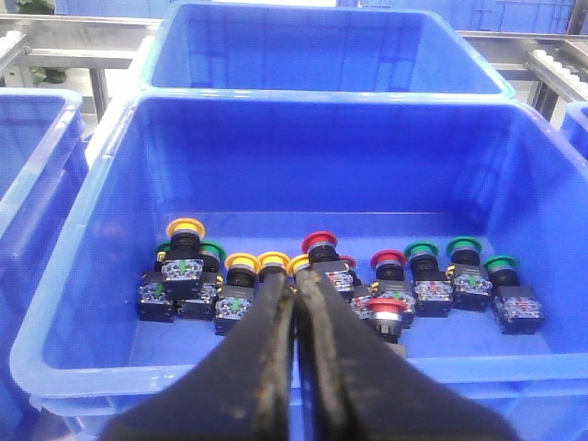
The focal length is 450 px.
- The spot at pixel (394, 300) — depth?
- about 410 millimetres
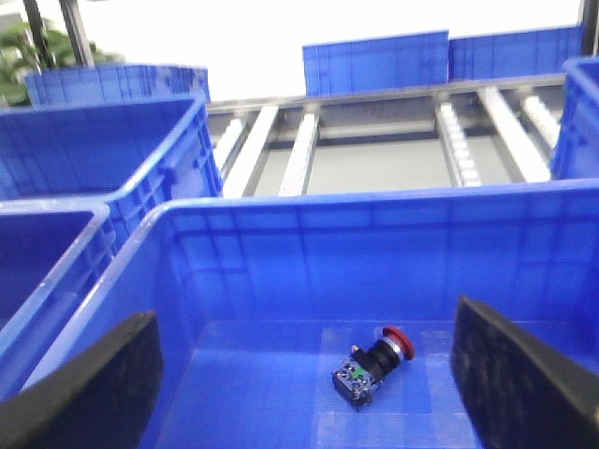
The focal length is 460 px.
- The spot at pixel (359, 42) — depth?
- about 1367 millimetres
